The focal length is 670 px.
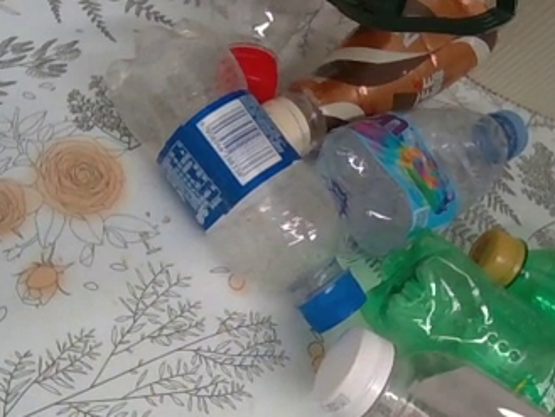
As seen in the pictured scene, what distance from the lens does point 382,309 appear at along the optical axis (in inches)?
12.17

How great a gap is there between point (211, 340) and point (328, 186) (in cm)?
9.1

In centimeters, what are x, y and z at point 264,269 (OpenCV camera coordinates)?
(-0.6, 2.8, 29.9)

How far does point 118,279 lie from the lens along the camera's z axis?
0.301 metres

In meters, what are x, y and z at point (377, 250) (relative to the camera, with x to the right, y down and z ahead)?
(0.050, 0.021, 0.332)

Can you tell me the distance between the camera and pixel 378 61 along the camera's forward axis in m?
0.360

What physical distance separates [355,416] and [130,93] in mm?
187

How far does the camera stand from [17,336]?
0.895 ft

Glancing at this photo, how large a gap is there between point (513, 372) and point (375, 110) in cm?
15.3

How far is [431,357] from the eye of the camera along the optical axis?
293 mm

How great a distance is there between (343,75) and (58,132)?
0.484ft

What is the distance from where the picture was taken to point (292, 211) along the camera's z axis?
29.4cm

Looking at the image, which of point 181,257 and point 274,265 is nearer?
point 274,265

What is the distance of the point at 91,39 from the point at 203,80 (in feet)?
0.231

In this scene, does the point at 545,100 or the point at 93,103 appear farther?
the point at 545,100

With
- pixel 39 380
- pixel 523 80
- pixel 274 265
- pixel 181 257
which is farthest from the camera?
pixel 523 80

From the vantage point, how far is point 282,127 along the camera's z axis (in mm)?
339

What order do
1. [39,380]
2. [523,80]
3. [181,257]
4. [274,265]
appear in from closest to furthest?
[39,380]
[274,265]
[181,257]
[523,80]

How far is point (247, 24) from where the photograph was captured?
400 mm

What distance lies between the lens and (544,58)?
1.409 feet

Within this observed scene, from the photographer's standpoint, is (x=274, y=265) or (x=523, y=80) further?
(x=523, y=80)

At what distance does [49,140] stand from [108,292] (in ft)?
0.257

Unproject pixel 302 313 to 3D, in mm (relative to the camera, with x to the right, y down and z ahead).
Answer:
(13, 53, 333)
